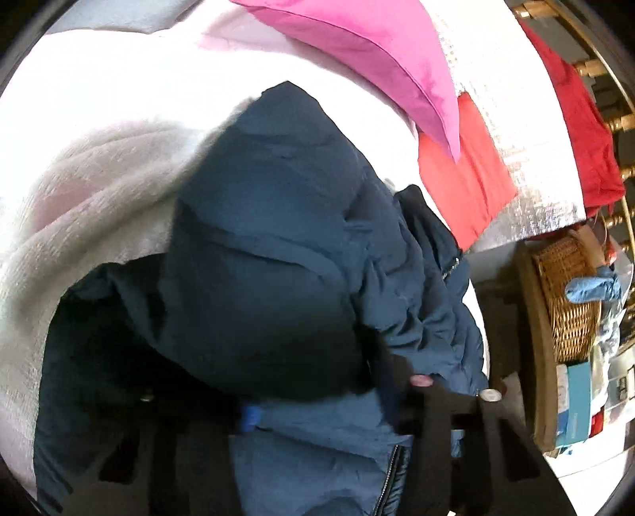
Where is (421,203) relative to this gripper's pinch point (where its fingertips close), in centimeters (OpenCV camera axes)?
(12.7, -11.7, 13.7)

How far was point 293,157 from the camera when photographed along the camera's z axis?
0.334 feet

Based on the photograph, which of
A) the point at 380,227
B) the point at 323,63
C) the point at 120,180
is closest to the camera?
the point at 120,180

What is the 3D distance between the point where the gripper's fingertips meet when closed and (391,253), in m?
0.06

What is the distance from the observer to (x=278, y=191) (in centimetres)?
9.3

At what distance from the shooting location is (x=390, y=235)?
0.14 metres

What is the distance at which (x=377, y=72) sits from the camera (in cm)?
19.9

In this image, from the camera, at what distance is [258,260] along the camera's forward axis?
8.7cm

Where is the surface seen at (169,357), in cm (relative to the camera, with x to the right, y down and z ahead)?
(-4.7, 2.8, 6.5)

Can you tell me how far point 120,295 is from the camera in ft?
0.21

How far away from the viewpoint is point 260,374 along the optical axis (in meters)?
0.08

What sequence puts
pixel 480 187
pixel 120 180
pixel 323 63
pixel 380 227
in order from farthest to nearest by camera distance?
pixel 480 187 → pixel 323 63 → pixel 380 227 → pixel 120 180

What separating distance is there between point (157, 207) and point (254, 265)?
0.06 metres

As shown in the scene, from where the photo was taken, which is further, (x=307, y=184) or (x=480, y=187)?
(x=480, y=187)

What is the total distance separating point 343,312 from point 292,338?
1.08 inches

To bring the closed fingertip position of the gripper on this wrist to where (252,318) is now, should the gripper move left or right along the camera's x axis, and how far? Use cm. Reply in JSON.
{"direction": "left", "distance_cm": 2.2}

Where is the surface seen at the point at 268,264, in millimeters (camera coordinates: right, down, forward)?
(-17, -2, 89)

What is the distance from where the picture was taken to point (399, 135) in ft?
0.99

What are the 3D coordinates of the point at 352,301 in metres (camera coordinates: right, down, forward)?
(0.017, 0.014, 0.114)

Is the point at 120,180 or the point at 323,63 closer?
the point at 120,180

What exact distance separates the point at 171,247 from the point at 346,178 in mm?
94

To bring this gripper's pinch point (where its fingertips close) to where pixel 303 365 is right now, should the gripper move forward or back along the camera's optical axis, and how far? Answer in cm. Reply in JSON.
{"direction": "back", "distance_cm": 4.2}

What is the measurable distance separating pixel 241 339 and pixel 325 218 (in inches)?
2.41

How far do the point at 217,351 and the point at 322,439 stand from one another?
0.09 metres

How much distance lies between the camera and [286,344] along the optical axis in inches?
3.42

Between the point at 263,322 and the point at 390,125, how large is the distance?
1.052ft
